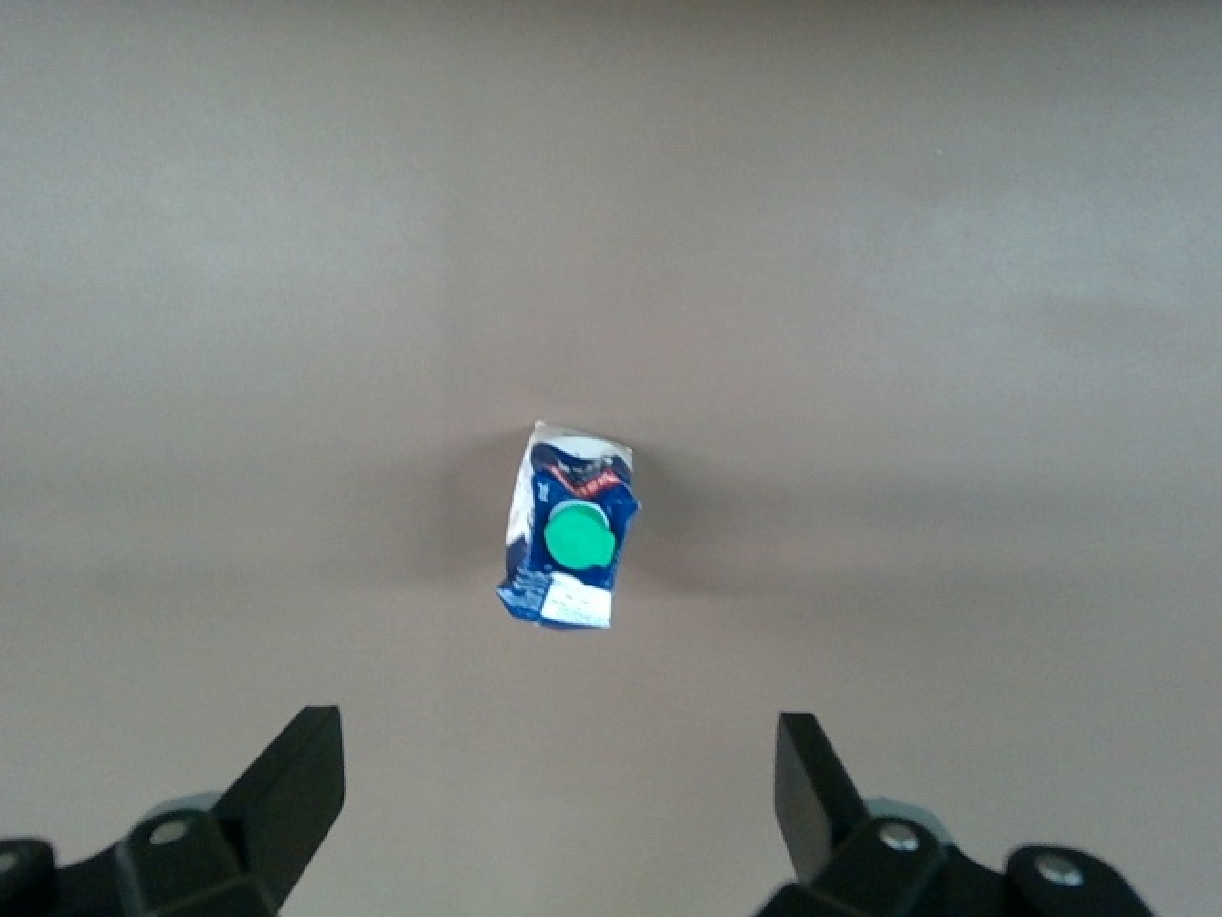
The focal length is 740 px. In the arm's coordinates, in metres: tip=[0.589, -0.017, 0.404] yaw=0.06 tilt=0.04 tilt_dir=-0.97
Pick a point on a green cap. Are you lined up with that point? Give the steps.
Green cap: at (579, 535)
Going straight down, the gripper lands at: (582, 518)
Error right in the image ≈ -0.002 m
Error up in the image ≈ -0.009 m
Image right, in the arm's axes = (cos(yaw), sin(yaw)) = (cos(0.06), sin(0.06)) = (0.998, 0.060)
Image up, in the arm's axes = (-sin(yaw), cos(yaw)) = (-0.060, 0.998)
Move = error right × image right + error up × image up = -0.002 × (0.998, 0.060) + (-0.009) × (-0.060, 0.998) = (-0.001, -0.009) m
Target = tip + move = (0.589, -0.017) + (-0.001, -0.009) = (0.588, -0.026) m
Length of the move = √((-0.001)² + (-0.009)²) = 0.009 m
Lined up (within 0.02 m)? 0.009 < 0.02, so yes
